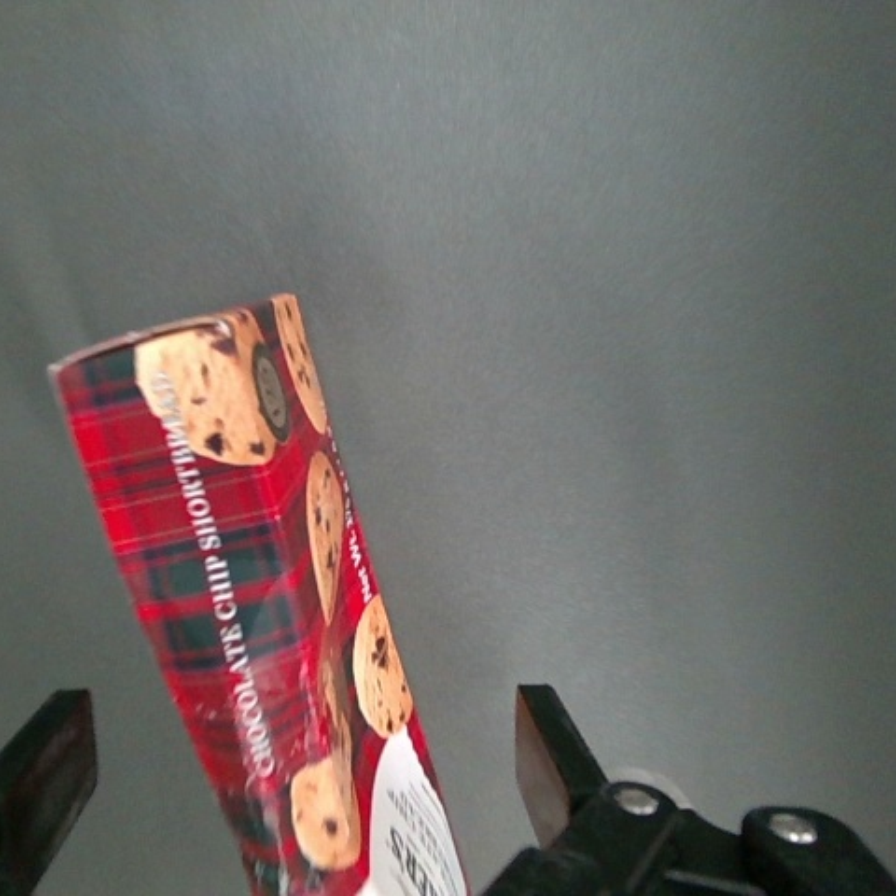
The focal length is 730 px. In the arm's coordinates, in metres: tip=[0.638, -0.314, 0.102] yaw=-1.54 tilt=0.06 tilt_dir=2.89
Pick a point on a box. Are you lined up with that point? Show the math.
Box: pixel (200, 424)
Spot straight below the gripper: (298, 689)
Offset right in the picture: about -0.014 m
Offset up in the picture: about 0.064 m
Picture right, in the arm's axes = (cos(yaw), sin(yaw)) = (cos(-1.54), sin(-1.54)) = (0.031, -1.000)
Picture up, in the arm's axes = (-sin(yaw), cos(yaw)) = (1.000, 0.031)
Move = offset right * picture right + offset up * picture up = -0.014 * (0.031, -1.000) + 0.064 * (1.000, 0.031) = (0.064, 0.016) m
Target = tip + move = (0.638, -0.314) + (0.064, 0.016) = (0.702, -0.298) m
Distance to move = sqrt(0.064^2 + 0.016^2) = 0.066 m
Lined up (within 0.02 m)? 0.066 >= 0.02, so no
